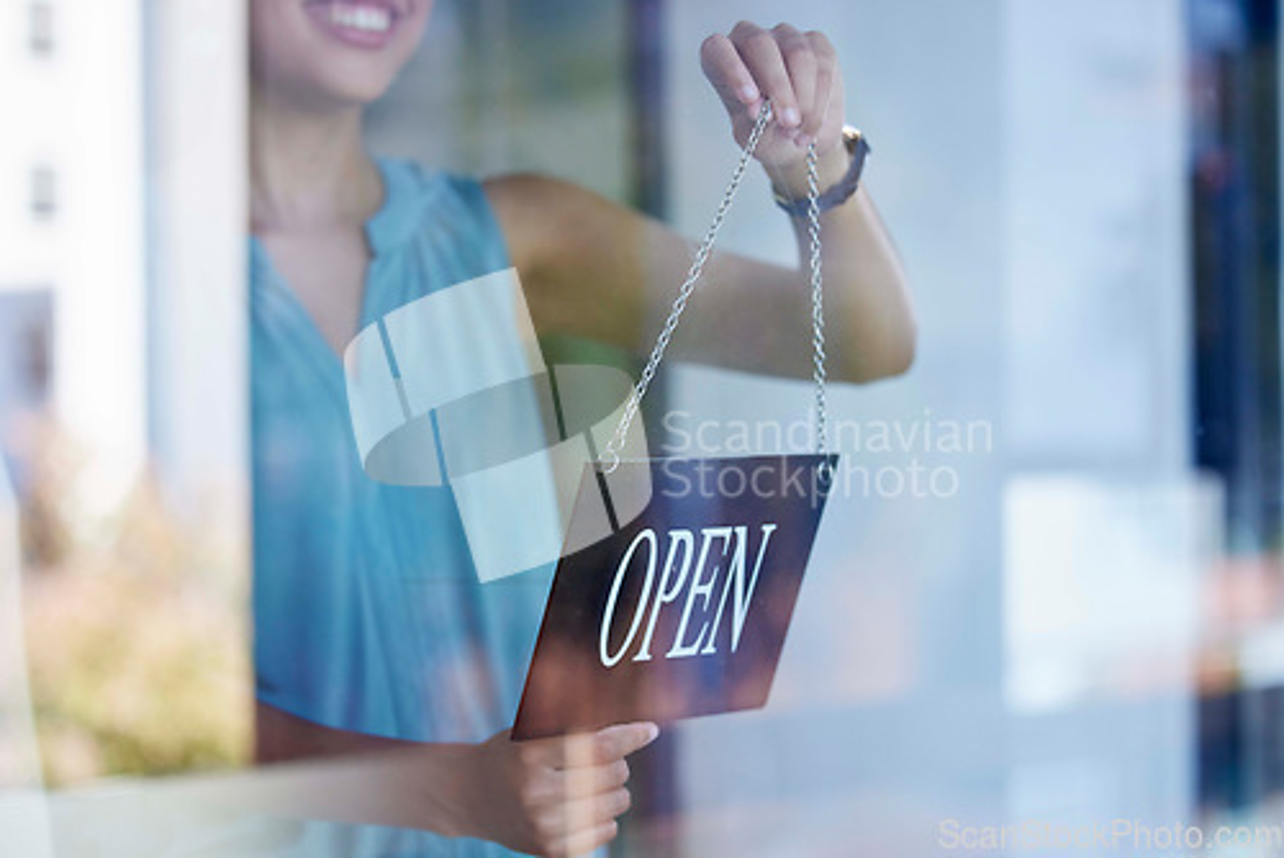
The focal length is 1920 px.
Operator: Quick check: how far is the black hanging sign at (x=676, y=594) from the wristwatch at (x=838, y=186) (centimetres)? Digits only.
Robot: 25.9
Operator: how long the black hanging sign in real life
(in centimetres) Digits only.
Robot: 20.5
